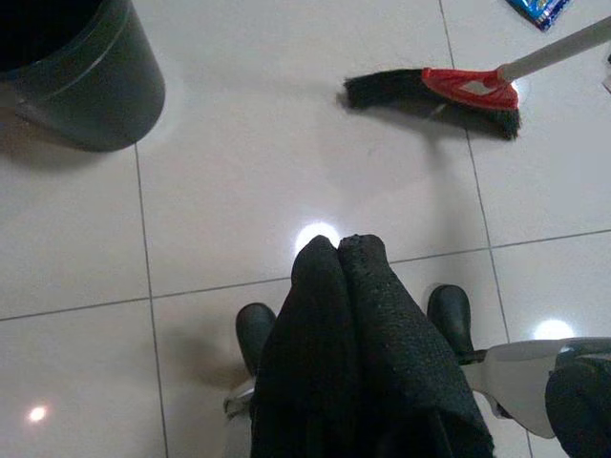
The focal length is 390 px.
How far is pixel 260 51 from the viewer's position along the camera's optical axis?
676 millimetres

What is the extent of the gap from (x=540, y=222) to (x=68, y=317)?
81.5 centimetres

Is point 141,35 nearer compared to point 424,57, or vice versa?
point 141,35

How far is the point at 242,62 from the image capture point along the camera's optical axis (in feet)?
2.200

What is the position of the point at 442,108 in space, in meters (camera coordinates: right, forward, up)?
(0.243, 0.698, 0.214)

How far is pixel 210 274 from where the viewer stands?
2.047 feet

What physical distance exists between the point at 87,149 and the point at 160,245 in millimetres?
198

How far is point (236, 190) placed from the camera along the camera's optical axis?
0.644m

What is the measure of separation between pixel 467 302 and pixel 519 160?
0.923ft

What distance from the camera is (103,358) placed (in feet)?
1.954

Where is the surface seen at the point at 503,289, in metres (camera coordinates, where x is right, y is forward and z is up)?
(0.343, 0.675, -0.112)

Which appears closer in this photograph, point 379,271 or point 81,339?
point 379,271

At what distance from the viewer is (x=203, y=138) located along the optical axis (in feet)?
2.130

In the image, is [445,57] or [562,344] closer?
[562,344]

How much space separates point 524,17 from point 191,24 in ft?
2.059

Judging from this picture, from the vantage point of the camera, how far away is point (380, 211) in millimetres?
668

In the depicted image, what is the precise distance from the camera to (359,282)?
2.89 inches

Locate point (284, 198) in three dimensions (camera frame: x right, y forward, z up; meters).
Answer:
(-0.041, 0.651, 0.046)

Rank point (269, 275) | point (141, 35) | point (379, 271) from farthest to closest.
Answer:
point (269, 275), point (141, 35), point (379, 271)

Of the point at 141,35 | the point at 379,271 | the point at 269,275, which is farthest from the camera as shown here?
the point at 269,275

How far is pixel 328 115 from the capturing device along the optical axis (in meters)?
0.676

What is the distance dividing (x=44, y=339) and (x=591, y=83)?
3.486 ft
